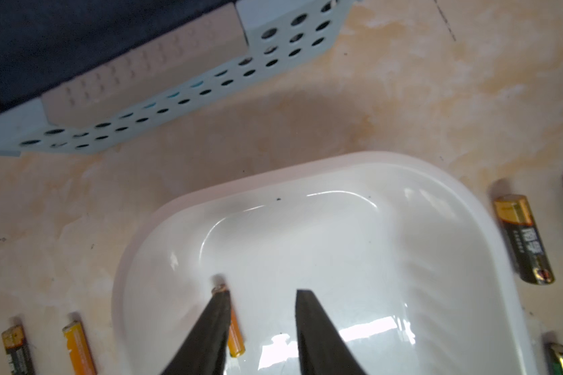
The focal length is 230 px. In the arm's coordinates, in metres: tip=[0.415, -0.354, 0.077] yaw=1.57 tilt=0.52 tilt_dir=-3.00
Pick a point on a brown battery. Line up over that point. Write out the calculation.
Brown battery: at (511, 207)
Where the gripper would land: (268, 256)
Offset right in the picture ≈ 0.149 m
Offset up in the picture ≈ 0.033 m
Picture right, in the arm's axes = (cos(yaw), sin(yaw)) = (cos(1.57), sin(1.57)) = (0.001, 1.000)
Picture up, in the arm's axes = (-sin(yaw), cos(yaw)) = (-1.000, 0.001)
Move = offset right * picture right + offset up * picture up = 0.149 * (0.001, 1.000) + 0.033 * (-1.000, 0.001) = (-0.033, 0.149) m
Goal = tip + move = (0.415, -0.354) + (-0.033, 0.149) = (0.382, -0.205) m
Length of the move = sqrt((-0.033)^2 + 0.149^2) = 0.153 m
Lined up before moving (within 0.02 m)? 0.153 >= 0.02, so no
